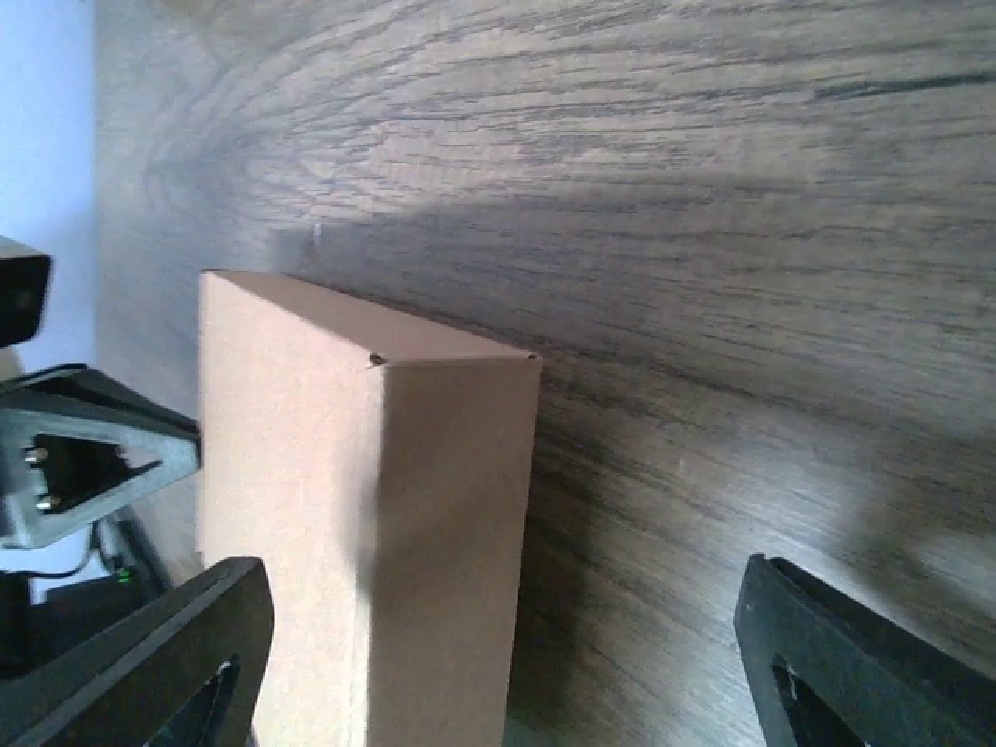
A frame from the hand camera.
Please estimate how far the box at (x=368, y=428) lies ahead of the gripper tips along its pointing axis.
roughly 0.7 inches
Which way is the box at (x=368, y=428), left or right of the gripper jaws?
left
